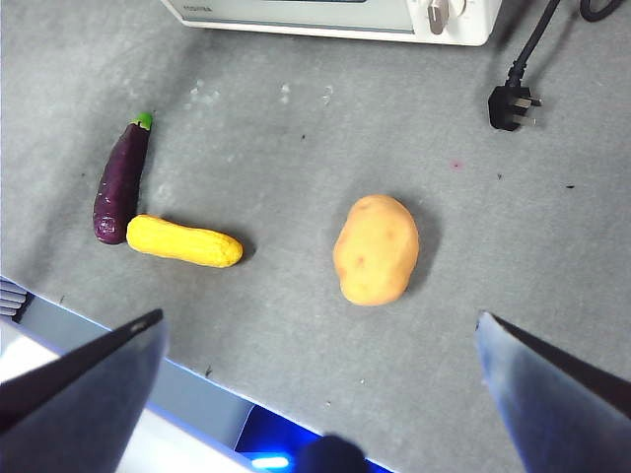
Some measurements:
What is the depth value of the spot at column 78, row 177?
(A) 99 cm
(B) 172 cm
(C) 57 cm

C

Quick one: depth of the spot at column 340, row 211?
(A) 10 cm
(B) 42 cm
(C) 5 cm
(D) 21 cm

B

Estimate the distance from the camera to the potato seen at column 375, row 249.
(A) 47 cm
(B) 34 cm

B

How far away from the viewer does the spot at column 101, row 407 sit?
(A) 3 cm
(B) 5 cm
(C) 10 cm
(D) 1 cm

C

